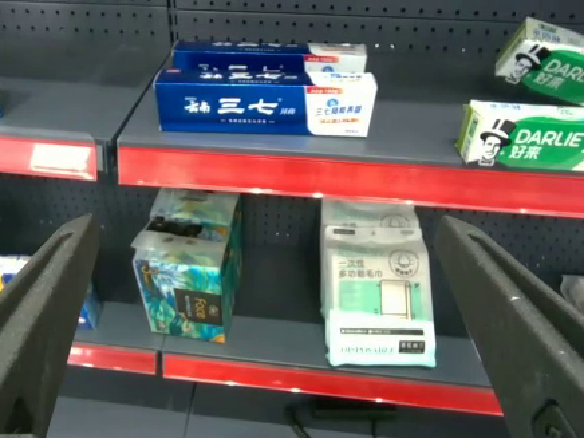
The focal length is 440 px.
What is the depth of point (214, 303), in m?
0.672
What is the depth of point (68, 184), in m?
0.881
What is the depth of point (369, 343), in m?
0.706
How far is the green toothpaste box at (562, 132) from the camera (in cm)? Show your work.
Physical size ≈ 5.8 cm
Edge pixels: (560, 169), (564, 107)
Size in the image = √((564 − 560)² + (169 − 107)²) = 62 px
Distance from the camera = focal length × physical size ÷ size in the image = 440 × 5.8 ÷ 62 = 41.2 cm
